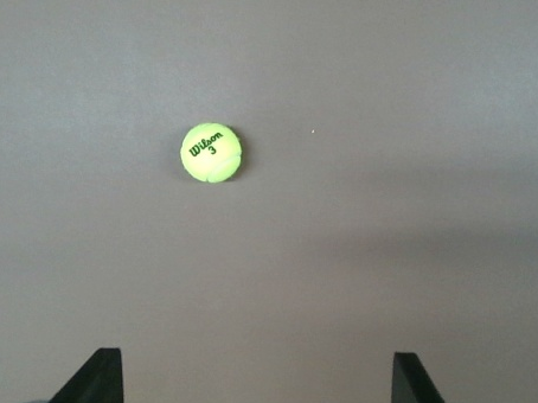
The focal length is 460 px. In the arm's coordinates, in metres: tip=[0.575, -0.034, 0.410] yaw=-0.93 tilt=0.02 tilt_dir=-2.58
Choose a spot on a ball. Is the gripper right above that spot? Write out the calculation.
Ball: pixel (212, 153)
Spot straight below the gripper: (279, 217)
Error right in the picture ≈ -0.070 m
Error up in the picture ≈ 0.081 m
Picture right, in the arm's axes = (cos(yaw), sin(yaw)) = (cos(-0.93), sin(-0.93)) = (0.598, -0.802)
Picture up, in the arm's axes = (-sin(yaw), cos(yaw)) = (0.802, 0.598)
Move = error right × picture right + error up × picture up = -0.070 × (0.598, -0.802) + 0.081 × (0.802, 0.598) = (0.023, 0.105) m
Target = tip + move = (0.575, -0.034) + (0.023, 0.105) = (0.598, 0.071) m
Length of the move = √(0.023² + 0.105²) = 0.107 m
Lined up (within 0.02 m)? 0.107 ≥ 0.02, so no
